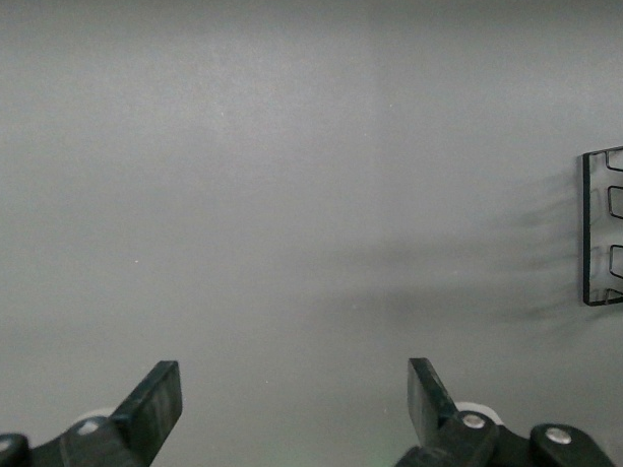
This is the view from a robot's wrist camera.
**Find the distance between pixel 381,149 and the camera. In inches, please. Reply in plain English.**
The estimated depth of pixel 381,149 from the camera is 21.4 inches.

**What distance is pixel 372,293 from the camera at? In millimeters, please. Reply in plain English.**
Pixel 372,293 appears at a camera distance of 584 millimeters.

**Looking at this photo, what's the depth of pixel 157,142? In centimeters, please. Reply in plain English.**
From the lens, pixel 157,142 is about 55.0 centimeters away.

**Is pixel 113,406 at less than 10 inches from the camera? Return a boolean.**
False

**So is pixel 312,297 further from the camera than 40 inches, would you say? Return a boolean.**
False

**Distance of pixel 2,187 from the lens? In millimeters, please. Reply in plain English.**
The camera is separated from pixel 2,187 by 568 millimeters.

